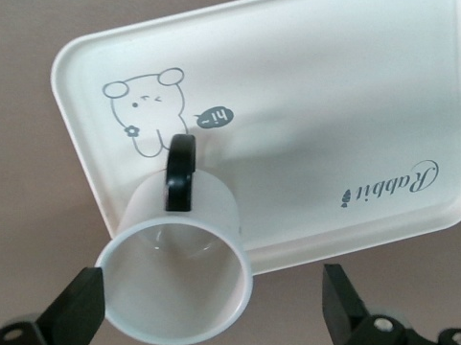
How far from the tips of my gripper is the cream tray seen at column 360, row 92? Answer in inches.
7.3 in

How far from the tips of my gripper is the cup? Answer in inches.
5.0 in

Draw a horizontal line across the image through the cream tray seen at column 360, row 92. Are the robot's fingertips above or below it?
below

